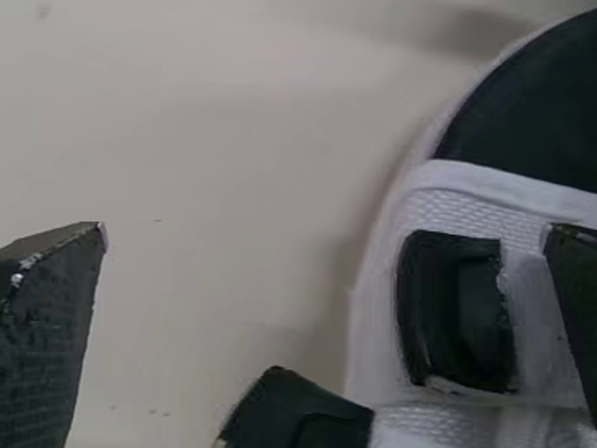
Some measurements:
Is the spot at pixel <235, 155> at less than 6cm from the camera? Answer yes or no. No.
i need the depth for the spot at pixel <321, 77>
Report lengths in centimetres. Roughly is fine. Around 13cm.
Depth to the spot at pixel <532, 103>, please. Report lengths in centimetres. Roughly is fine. Around 12cm.
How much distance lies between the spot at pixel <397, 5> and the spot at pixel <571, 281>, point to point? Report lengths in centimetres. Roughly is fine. 7cm
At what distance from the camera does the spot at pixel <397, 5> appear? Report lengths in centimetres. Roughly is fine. I'd say 14cm.
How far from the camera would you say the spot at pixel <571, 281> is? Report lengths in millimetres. 93mm or so.
